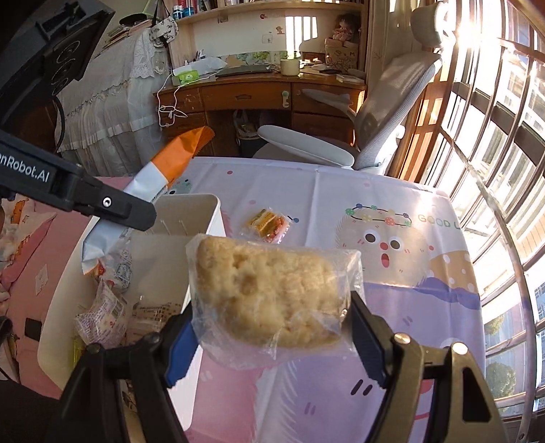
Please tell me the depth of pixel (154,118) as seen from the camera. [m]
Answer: 1.196 m
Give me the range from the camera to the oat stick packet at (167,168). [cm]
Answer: 13.1 cm
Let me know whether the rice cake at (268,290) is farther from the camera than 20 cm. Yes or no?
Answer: no
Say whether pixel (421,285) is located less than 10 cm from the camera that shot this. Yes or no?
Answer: no
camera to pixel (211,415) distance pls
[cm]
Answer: 17.6 cm
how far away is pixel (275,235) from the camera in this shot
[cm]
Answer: 33.1 cm
